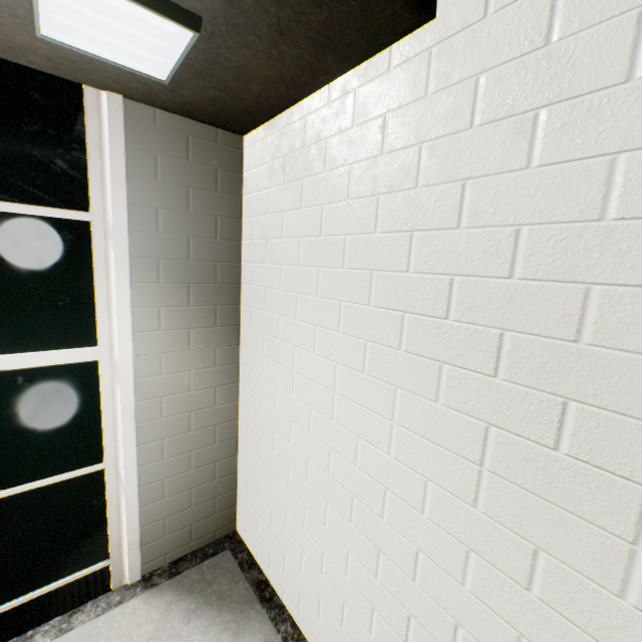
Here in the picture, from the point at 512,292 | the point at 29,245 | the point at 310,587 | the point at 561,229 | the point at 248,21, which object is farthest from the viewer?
the point at 310,587

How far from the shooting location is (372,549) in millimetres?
1596

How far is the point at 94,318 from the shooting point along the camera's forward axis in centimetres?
217

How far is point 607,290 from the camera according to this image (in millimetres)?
854

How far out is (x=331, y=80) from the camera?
161 cm

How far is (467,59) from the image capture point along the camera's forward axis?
1101 millimetres

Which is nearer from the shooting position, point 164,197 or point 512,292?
point 512,292

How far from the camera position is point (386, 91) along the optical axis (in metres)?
1.37

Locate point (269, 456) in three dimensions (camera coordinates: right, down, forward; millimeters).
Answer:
(-384, 1010, 2385)

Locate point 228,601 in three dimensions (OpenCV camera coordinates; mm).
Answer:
(-672, 2032, 2326)

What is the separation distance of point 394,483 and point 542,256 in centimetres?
111

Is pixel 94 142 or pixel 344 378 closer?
pixel 344 378

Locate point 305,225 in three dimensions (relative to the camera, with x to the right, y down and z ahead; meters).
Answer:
(-0.09, -0.56, 1.88)

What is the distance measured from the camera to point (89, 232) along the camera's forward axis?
208 cm

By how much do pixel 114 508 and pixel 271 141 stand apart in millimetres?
2883

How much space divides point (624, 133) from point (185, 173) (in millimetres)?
2255

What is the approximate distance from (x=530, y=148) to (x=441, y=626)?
1.81 meters

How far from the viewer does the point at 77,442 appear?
223 centimetres

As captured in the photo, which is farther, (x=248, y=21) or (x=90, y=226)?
(x=90, y=226)

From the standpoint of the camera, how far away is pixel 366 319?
1.54 metres

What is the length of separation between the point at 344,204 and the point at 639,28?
1.07 metres

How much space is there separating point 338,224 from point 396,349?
713 millimetres

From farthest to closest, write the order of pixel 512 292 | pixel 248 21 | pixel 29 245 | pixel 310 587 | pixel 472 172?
pixel 310 587 → pixel 29 245 → pixel 248 21 → pixel 472 172 → pixel 512 292
